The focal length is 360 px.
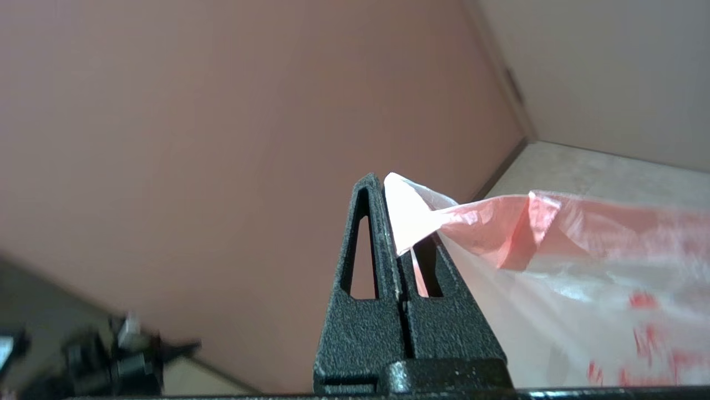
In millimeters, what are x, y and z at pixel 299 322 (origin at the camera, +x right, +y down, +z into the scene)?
(-165, 380, 1106)

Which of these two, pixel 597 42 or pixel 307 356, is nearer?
pixel 597 42

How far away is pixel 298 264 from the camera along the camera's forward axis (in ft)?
3.44

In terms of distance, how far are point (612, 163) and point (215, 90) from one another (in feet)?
3.75

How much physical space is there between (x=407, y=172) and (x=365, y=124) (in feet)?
0.67

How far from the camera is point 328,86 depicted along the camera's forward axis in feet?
3.14

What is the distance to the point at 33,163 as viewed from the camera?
0.71 meters

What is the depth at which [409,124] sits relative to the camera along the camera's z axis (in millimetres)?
1111

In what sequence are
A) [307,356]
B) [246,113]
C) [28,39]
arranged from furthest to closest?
[307,356] → [246,113] → [28,39]

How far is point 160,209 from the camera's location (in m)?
0.84

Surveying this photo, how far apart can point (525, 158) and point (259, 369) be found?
115.2 centimetres

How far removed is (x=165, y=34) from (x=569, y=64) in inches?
40.37

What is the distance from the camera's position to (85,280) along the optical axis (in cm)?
80.2

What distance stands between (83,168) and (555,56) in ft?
3.97

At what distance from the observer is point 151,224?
836 millimetres

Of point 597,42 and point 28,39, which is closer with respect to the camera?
point 28,39

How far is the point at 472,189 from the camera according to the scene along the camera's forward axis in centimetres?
131.2

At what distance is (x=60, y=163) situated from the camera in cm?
72.8

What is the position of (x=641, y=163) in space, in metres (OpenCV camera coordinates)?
(0.831, -0.102, 1.018)

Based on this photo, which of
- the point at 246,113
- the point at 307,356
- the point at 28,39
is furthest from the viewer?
the point at 307,356

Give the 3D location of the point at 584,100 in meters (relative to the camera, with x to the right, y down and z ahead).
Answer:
(0.673, -0.285, 1.031)

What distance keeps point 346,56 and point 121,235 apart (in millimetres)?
705

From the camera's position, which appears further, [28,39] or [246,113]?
[246,113]
